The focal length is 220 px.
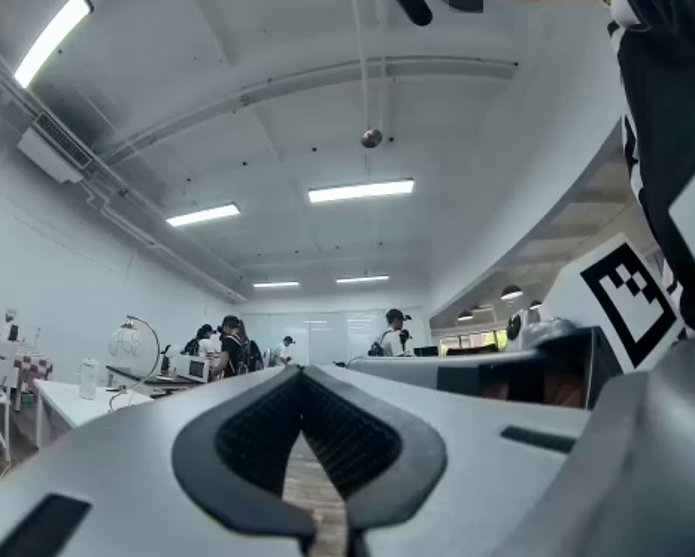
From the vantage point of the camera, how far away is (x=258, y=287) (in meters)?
6.056

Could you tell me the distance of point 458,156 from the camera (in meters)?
2.939

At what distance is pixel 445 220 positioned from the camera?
4.566 m

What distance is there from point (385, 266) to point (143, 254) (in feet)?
18.634

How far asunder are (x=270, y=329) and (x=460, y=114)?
5936 millimetres

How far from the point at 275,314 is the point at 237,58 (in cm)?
554.7

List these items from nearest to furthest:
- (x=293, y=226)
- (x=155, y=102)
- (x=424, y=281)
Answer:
1. (x=155, y=102)
2. (x=293, y=226)
3. (x=424, y=281)

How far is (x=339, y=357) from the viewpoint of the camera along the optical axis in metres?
5.576

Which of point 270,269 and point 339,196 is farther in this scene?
point 270,269

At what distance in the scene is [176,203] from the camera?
3.152 meters

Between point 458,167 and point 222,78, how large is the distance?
336.6 cm

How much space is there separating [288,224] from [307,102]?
100.67 inches

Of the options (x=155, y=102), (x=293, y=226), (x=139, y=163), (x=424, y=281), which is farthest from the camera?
(x=424, y=281)

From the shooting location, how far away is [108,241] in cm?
224.7

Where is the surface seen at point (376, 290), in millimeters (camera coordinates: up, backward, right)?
(-318, -6052, 774)

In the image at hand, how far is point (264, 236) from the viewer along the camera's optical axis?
459.2 cm

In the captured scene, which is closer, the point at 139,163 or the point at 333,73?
the point at 333,73

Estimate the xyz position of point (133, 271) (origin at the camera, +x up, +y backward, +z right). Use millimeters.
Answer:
(55, -2793, -3634)

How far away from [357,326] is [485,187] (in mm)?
4175

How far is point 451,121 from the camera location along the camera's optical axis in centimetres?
238.7

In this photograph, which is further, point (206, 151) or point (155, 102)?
point (206, 151)

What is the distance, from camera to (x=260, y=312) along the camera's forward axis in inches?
230.72

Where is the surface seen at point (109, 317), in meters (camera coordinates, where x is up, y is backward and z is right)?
(-0.718, -2.303, -3.627)
